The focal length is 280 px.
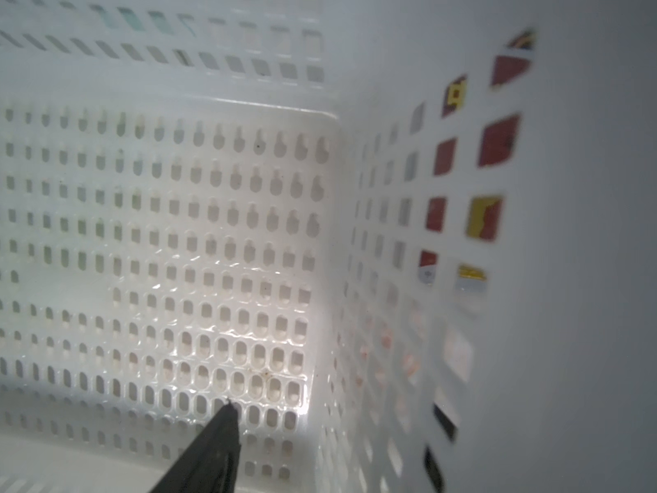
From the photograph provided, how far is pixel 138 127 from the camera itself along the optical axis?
0.135m

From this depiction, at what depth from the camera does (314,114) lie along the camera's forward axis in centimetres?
12.8

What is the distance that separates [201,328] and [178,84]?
11.2 cm

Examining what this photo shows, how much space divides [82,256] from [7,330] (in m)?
0.071

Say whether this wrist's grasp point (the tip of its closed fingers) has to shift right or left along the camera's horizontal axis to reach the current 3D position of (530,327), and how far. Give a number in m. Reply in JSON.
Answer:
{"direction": "right", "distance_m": 0.034}

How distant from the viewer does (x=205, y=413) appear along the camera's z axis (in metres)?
0.146

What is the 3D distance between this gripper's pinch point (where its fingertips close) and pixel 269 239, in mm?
73

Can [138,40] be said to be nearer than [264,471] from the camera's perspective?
Yes

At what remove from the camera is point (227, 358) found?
0.141 meters

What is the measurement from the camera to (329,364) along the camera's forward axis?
0.135 metres

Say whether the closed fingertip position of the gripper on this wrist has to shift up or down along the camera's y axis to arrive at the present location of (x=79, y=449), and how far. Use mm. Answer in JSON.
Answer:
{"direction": "down", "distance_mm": 58}

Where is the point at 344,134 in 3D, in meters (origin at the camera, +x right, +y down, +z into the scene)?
(0.007, -0.048, 0.129)

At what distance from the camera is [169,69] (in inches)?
5.09

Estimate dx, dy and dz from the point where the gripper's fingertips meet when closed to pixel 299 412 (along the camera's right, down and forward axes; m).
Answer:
(-0.013, 0.028, 0.048)

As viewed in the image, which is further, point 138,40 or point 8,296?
point 8,296

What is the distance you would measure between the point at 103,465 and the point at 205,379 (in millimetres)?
89

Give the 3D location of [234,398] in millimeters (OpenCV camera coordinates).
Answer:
(-50, 75, 143)

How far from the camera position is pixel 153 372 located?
0.144m

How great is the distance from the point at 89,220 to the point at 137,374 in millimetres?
80

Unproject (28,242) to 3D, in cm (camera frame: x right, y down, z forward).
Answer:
(-16.3, -0.2, 14.5)

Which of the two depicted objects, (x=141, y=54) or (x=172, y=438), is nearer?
(x=141, y=54)

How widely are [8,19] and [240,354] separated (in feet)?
0.583

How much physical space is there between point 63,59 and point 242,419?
0.622ft

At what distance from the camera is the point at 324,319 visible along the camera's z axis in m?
0.135

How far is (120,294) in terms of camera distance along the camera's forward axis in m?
0.141
